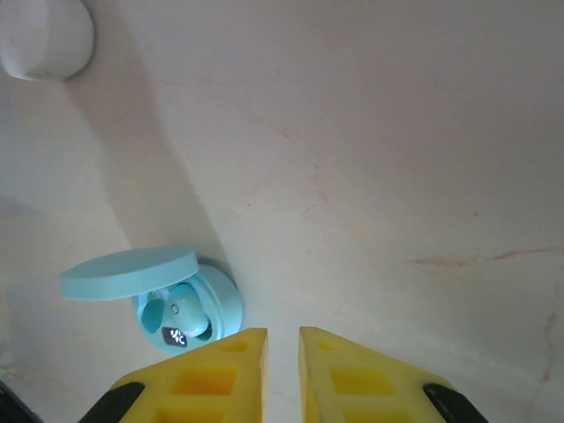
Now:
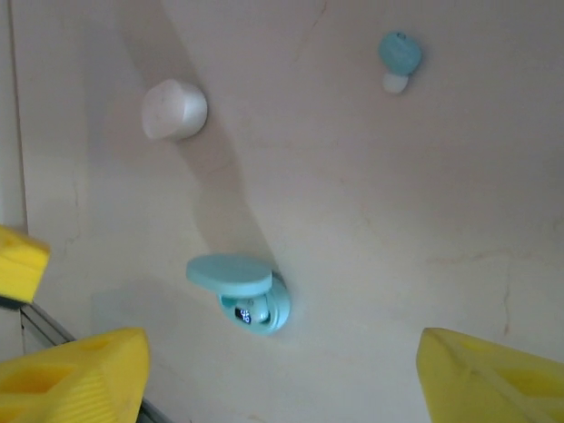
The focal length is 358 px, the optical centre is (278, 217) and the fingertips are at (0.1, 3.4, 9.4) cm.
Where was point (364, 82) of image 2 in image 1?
out of view
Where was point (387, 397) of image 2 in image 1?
out of view
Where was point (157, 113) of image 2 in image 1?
[11, 34]
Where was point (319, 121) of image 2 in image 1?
[253, 38]
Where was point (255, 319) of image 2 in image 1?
[189, 334]
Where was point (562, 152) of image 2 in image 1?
out of view
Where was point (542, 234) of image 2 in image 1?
out of view
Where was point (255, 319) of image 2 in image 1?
[190, 335]
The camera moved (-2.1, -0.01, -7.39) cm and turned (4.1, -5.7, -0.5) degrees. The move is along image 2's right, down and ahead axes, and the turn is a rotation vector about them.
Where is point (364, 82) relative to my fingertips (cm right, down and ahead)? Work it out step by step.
In image 1: out of view, so can't triangulate
Depth by eye ≈ 18.9 cm
Right of the camera = (x - centre x) * depth / focal length = (364 - 278) * 18.9 / 358 = 4.5 cm
Down from the camera = (y - centre y) * depth / focal length = (82 - 217) * 18.9 / 358 = -7.1 cm
From the fingertips = (right, down, depth) - fingertips = (4.5, -7.1, 18.9) - (0.1, 3.4, 9.4) = (4.4, -10.5, 9.5) cm
Is that point where the fingertips would close? no
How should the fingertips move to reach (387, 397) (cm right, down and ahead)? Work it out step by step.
In image 1: out of view, so can't triangulate
Depth by eye ≈ 19.9 cm
Right of the camera = (x - centre x) * depth / focal length = (387 - 278) * 19.9 / 358 = 6.1 cm
Down from the camera = (y - centre y) * depth / focal length = (397 - 217) * 19.9 / 358 = 10.0 cm
From the fingertips = (right, down, depth) - fingertips = (6.1, 10.0, 19.9) - (0.1, 3.4, 9.4) = (6.0, 6.6, 10.5) cm
Is that point where the fingertips would close? no
